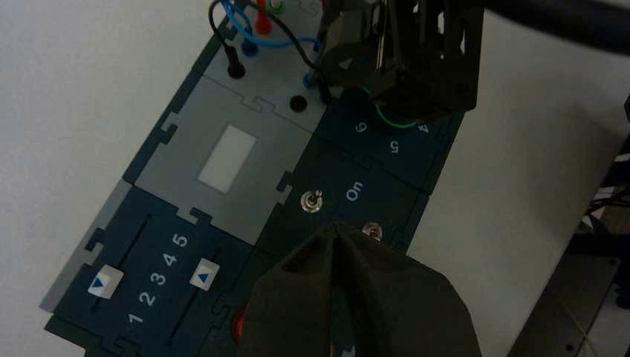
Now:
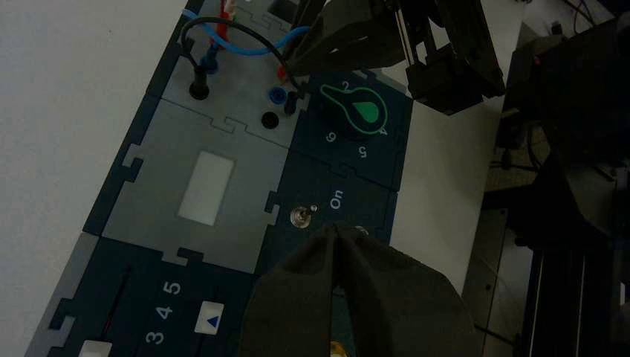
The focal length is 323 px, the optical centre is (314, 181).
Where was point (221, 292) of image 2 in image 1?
[221, 255]
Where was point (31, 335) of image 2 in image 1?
[73, 250]
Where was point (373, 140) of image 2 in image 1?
[408, 136]
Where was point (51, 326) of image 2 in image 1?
[86, 248]
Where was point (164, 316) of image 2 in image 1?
[169, 263]
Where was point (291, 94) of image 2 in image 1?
[324, 80]
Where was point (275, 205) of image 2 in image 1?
[288, 186]
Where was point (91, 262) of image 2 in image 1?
[122, 204]
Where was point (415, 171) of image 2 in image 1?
[478, 182]
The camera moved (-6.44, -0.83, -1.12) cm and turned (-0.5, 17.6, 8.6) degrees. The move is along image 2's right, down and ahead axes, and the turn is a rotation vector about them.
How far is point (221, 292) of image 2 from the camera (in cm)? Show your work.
Same point in image 1: (221, 255)
Lens distortion: small
With the camera's turn undone = (221, 255) rotated by (0.5, -17.6, -8.6) degrees = (115, 286)
Shift in x = 115 - 221 = -106 px
Pixels from centre = 115 - 314 = -199 px
Depth = (focal length * move right - pixels from centre * move ahead) / shift = (323 * (-6.44) - (-199) * (-1.12)) / (-106) = (-2080.12 - 222.88) / (-106) = -2303 / (-106) = 21.7 cm
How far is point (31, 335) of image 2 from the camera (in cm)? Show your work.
Same point in image 1: (73, 250)
Lens distortion: small
With the camera's turn undone = (73, 250) rotated by (0.5, -17.6, -8.6) degrees = (-113, 329)
Shift in x = -113 - 31 = -144 px
Pixels from centre = -113 - 314 = -427 px
Depth = (focal length * move right - pixels from centre * move ahead) / shift = (323 * (-6.44) - (-427) * (-1.12)) / (-144) = (-2080.12 - 478.24) / (-144) = -2558.36 / (-144) = 17.8 cm
